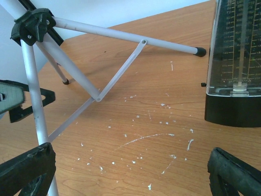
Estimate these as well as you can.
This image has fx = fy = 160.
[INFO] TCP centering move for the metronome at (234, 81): right 125 mm, then up 0 mm
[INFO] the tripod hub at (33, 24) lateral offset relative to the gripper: left 129 mm
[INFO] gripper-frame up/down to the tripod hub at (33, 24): up 62 mm
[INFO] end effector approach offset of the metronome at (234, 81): 112 mm
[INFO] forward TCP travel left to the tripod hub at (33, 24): 153 mm
